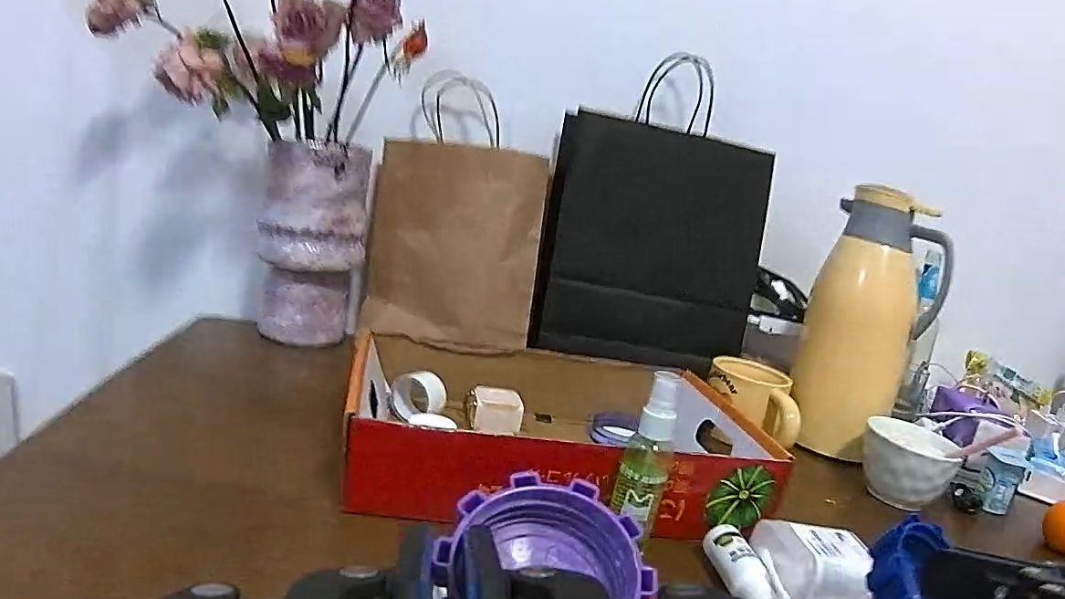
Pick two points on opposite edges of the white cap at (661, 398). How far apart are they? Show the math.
Physical size ≈ 4.3 cm
Edges: (655, 440), (666, 371)
Apparent size = sqrt((666 - 655)^2 + (440 - 371)^2) = 70 px
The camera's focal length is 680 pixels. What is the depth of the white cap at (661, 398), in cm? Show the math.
Depth = focal length * physical size / apparent size = 680 * 4.3 / 70 = 41.8 cm
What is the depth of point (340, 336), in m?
0.840
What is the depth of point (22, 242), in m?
0.878
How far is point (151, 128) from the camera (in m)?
0.832
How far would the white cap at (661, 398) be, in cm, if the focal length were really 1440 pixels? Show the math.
Depth = focal length * physical size / apparent size = 1440 * 4.3 / 70 = 88.5 cm
